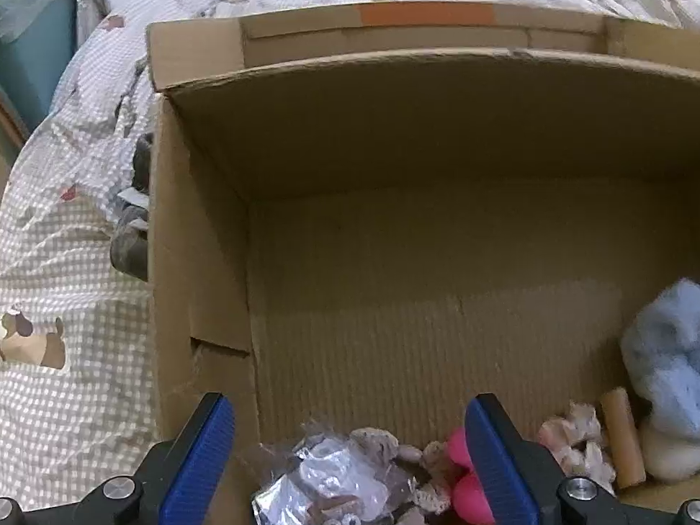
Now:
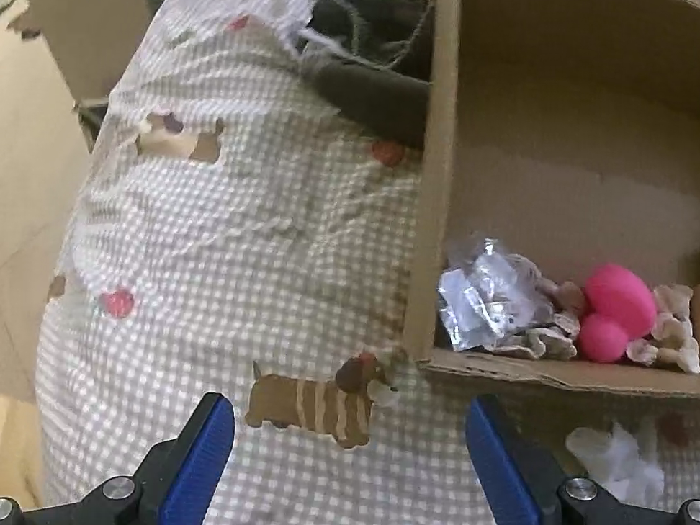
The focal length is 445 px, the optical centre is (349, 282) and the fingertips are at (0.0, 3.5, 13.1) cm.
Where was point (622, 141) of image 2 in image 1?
[485, 242]
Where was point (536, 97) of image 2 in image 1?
[363, 224]
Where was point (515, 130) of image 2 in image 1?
[341, 276]
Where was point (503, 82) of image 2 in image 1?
[322, 218]
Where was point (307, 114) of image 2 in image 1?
[132, 300]
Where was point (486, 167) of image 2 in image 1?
[309, 334]
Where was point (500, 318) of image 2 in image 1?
out of view
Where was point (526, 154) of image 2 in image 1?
[359, 303]
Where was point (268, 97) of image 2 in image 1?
[99, 282]
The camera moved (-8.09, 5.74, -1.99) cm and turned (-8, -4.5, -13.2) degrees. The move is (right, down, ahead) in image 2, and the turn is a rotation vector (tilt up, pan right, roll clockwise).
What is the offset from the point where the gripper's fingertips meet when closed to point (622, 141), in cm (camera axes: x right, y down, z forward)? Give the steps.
In image 1: (485, 242)
Lens distortion: too large to triangulate
Depth ≈ 23.2 cm
Right of the camera ≈ 17.3 cm
Down from the camera ≈ -8.9 cm
From the fingertips = (right, down, depth) - fingertips = (17.3, -8.9, 23.2) - (0.0, 3.5, 13.1) = (17.3, -12.4, 10.1) cm
Would the fingertips close on that exact spot? no
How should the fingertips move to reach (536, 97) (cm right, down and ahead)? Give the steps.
In image 1: (363, 224)
Lens distortion: too large to triangulate
Depth ≈ 23.8 cm
Right of the camera ≈ 11.4 cm
Down from the camera ≈ -11.3 cm
From the fingertips = (right, down, depth) - fingertips = (11.4, -11.3, 23.8) - (0.0, 3.5, 13.1) = (11.4, -14.8, 10.7) cm
Would the fingertips close on that exact spot? no
